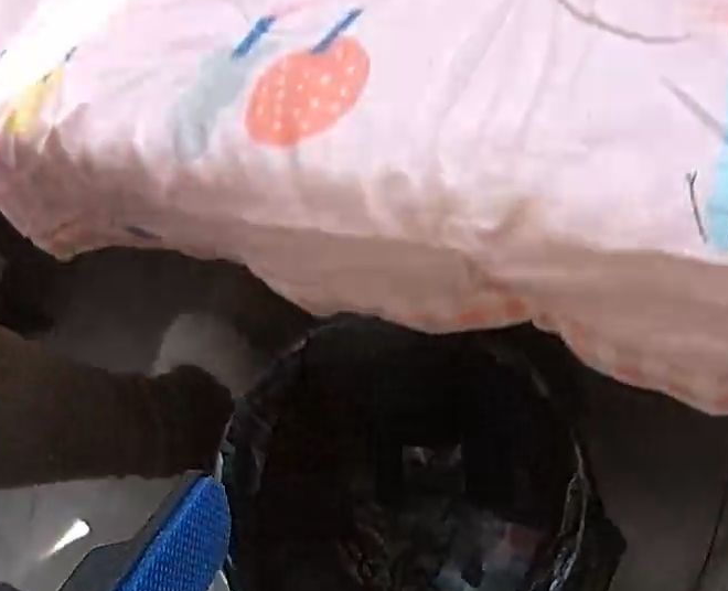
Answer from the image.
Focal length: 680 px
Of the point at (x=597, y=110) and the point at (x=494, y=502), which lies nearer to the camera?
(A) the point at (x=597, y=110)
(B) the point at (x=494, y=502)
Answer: A
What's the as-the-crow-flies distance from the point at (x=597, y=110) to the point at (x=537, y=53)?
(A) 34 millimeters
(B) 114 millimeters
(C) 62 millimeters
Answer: A
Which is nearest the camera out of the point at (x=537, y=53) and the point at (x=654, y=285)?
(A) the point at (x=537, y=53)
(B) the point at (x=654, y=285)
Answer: B
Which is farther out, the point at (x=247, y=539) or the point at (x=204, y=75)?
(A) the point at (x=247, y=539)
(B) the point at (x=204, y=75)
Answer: A
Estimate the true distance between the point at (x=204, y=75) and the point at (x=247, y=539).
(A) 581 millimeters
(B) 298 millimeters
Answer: B
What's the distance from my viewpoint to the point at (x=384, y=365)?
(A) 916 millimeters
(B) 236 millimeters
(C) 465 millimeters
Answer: C
